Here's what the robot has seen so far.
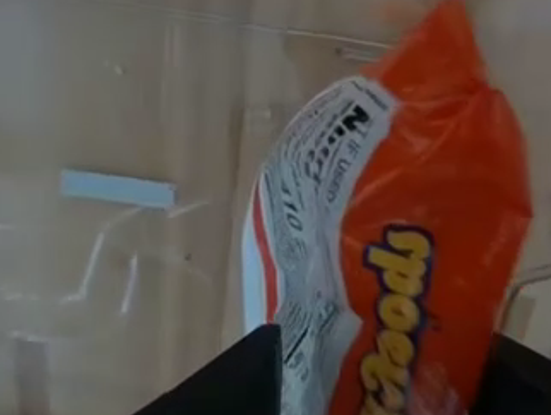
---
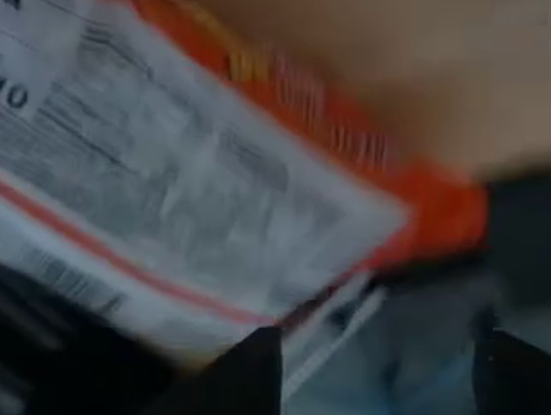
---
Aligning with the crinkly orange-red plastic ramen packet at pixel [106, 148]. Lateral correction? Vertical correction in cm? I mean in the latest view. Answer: Left: 6.5 centimetres and up: 3.4 centimetres
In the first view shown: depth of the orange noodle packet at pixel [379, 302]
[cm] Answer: 8.9 centimetres
